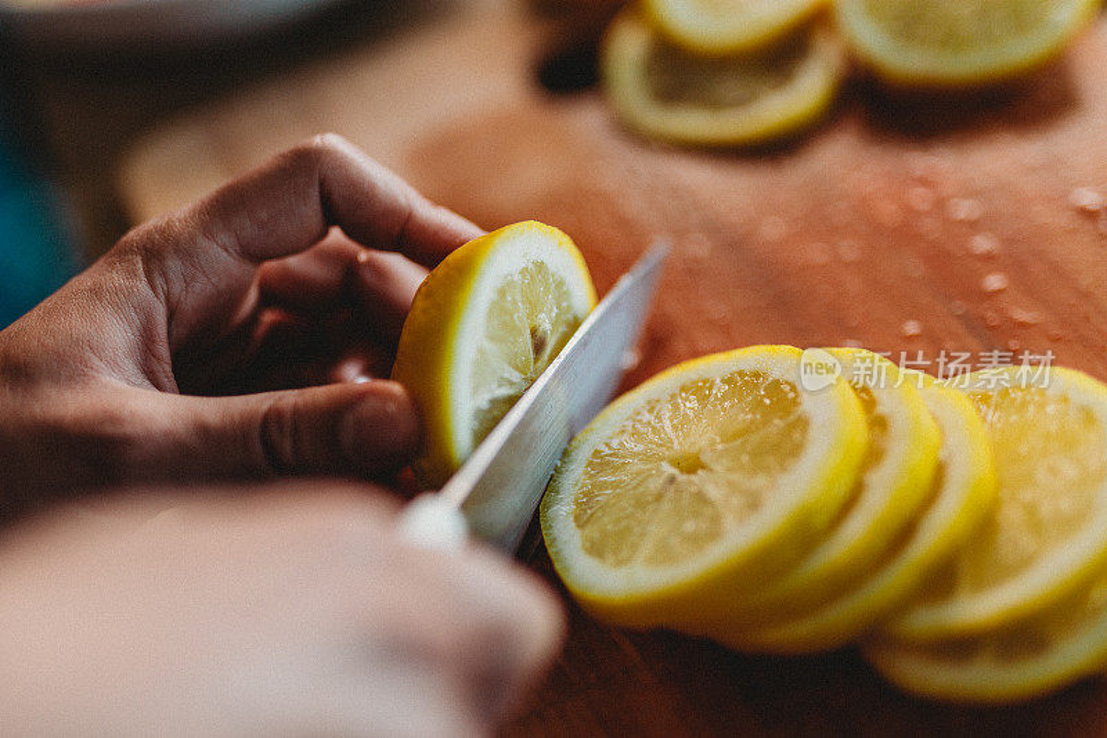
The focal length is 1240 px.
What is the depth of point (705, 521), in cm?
20.5
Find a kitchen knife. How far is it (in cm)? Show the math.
Pixel: (538, 427)
Opposite edges: (442, 546), (666, 247)
Apparent size = √((666 - 442)² + (546 - 247)²) = 374 px
Actual size ≈ 6.8 cm
Depth = focal length × actual size / apparent size = 1240 × 6.8 / 374 = 22.5 cm
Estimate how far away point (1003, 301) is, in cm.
27.0
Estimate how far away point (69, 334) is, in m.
0.234
